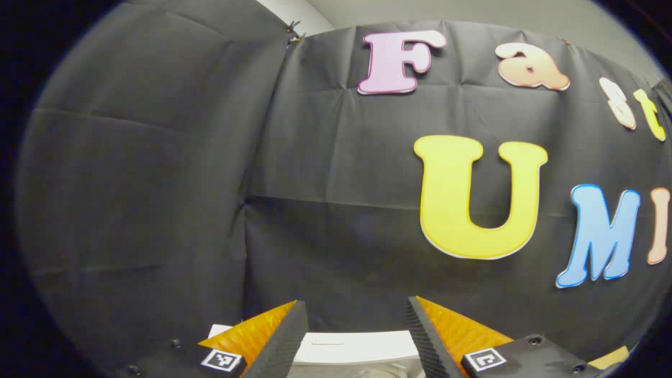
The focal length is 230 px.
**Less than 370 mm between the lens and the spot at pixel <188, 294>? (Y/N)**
N.

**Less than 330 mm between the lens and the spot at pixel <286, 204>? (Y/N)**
N.

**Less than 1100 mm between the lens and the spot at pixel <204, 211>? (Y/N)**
Y.

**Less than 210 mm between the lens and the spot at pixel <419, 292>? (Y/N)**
N.

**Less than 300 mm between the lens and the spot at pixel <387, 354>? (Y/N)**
Y.

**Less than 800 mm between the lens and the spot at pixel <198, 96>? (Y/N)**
Y.

